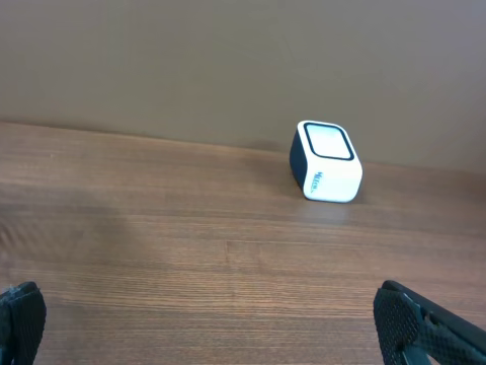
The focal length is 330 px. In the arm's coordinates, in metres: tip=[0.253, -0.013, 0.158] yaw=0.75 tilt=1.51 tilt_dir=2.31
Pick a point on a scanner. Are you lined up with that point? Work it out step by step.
Scanner: at (326, 163)
Where the gripper would land if lowered straight down: below the image
Offset right in the image ≈ 0.188 m
Offset up in the image ≈ 0.376 m
Image right, in the arm's axes = (cos(yaw), sin(yaw)) = (cos(0.75), sin(0.75)) = (0.732, 0.682)
Image up, in the arm's axes = (-sin(yaw), cos(yaw)) = (-0.682, 0.732)
Move = offset right · image right + offset up · image up = 0.188 · (0.732, 0.682) + 0.376 · (-0.682, 0.732) = (-0.119, 0.403) m
Target = tip + move = (0.253, -0.013) + (-0.119, 0.403) = (0.134, 0.390) m
Distance to move = √((-0.119)² + 0.403²) = 0.420 m
Lined up (within 0.02 m)? 0.420 ≥ 0.02, so no
